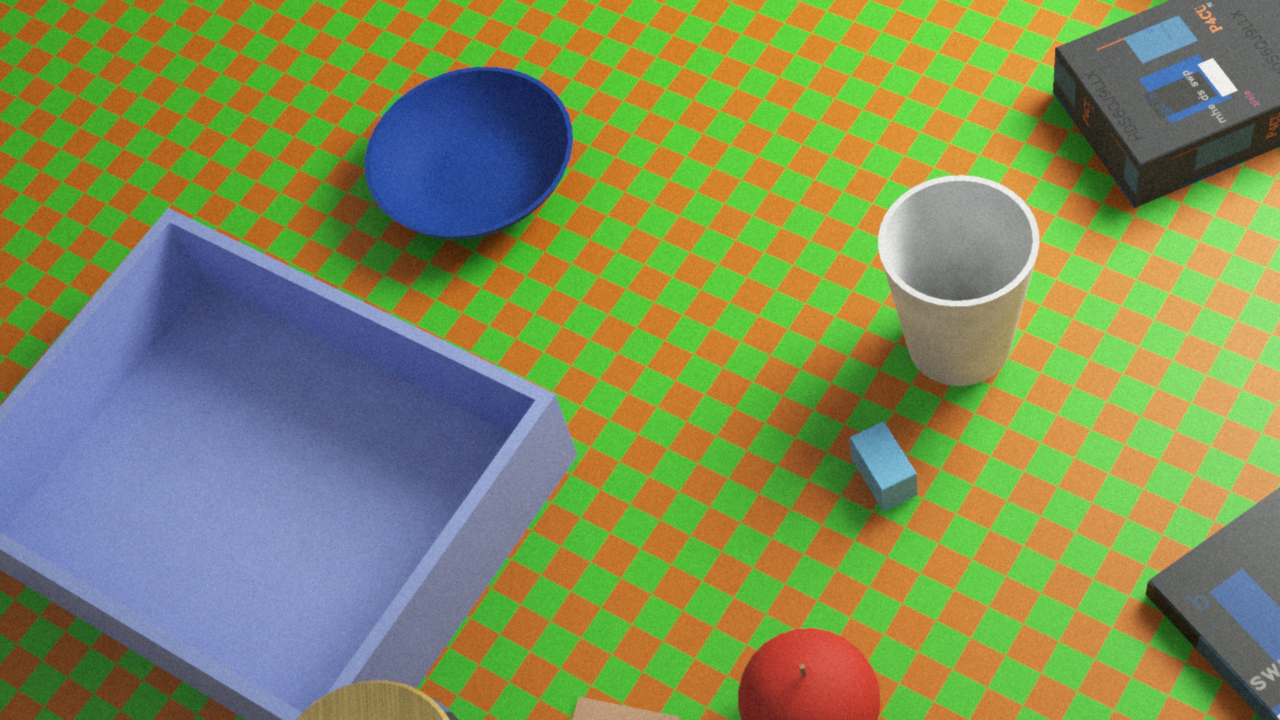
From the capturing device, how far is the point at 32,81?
1.214 m

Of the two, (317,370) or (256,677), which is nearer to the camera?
(256,677)

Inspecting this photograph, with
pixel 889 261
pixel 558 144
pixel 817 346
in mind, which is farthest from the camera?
pixel 558 144

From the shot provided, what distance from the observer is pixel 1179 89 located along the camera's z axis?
1.027 m

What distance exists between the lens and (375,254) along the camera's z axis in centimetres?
110.1

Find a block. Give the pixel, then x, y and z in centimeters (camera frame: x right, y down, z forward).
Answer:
(883, 466), at (12.2, 5.4, 95.3)

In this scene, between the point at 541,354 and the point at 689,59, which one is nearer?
the point at 541,354

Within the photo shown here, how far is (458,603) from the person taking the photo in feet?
3.138

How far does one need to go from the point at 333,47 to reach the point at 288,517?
0.332 meters

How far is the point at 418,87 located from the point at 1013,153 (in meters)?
0.349

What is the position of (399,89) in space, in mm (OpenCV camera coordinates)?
(-148, -166, 1164)

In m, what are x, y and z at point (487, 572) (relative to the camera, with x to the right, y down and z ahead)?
(-0.078, 0.109, 0.972)

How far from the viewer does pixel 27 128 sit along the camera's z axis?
119.4 centimetres

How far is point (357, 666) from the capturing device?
2.934 feet

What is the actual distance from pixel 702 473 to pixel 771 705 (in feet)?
0.546

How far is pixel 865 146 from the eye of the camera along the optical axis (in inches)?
42.87

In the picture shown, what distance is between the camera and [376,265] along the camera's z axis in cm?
109.7

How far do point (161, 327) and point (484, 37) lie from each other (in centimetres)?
27.0
